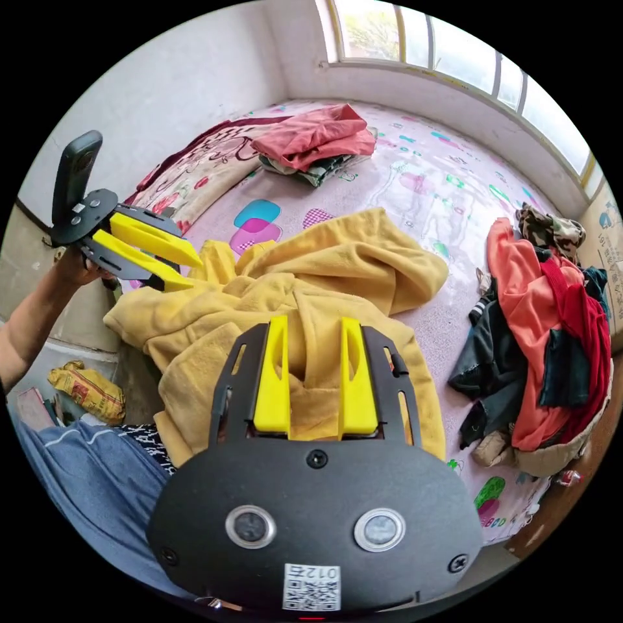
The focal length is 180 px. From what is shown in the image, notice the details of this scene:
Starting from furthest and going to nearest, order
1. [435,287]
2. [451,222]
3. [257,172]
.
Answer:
[257,172] > [451,222] > [435,287]

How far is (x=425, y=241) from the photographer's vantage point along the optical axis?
0.410 m

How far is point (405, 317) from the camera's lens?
14.04 inches

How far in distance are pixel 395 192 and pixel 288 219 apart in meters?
0.364

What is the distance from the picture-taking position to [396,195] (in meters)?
0.471

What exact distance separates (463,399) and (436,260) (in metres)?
0.310

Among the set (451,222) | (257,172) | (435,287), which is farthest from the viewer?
(257,172)

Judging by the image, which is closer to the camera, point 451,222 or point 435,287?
point 435,287

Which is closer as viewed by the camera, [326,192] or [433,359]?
[433,359]

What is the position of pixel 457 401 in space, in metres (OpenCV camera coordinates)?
(0.311, 0.180, 0.289)

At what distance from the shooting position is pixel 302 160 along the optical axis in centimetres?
42.2

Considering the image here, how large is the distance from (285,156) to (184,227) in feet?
1.351

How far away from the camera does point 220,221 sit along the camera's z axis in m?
0.512

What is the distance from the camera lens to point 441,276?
32.5 centimetres

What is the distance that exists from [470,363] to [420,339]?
0.127 m

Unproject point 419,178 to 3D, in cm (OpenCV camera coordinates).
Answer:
(40.8, -52.7, 49.9)

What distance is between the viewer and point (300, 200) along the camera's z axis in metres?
0.494

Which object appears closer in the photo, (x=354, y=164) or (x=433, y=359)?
(x=433, y=359)

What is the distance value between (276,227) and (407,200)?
0.420m

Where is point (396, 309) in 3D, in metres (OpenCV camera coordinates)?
(0.168, -0.014, 0.341)

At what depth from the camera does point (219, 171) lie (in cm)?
58.7

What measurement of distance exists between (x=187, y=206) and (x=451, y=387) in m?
0.979

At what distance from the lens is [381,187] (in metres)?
0.489
